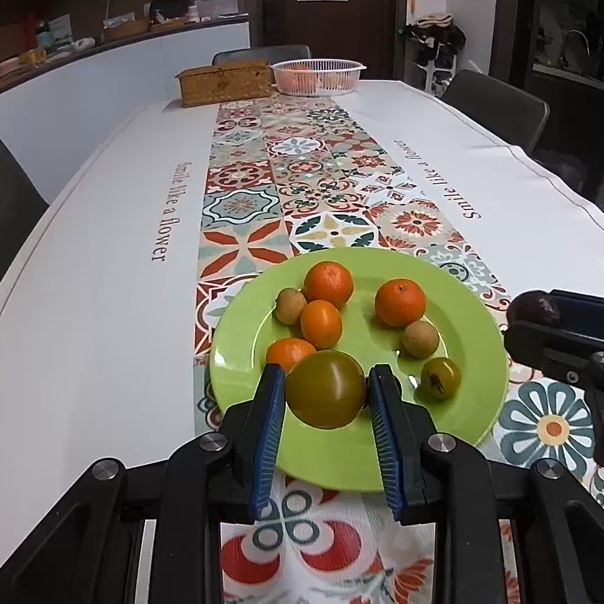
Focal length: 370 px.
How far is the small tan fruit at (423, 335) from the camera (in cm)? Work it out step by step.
True size ≈ 2.7 cm
Endpoints: (407, 352), (433, 326)
Apparent size = √((433 - 407)² + (352 - 326)²) = 37 px
Distance from the camera = focal length × true size / apparent size = 370 × 2.7 / 37 = 27.0 cm
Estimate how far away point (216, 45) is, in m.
1.53
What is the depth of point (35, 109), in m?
0.95
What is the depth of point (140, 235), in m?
0.41
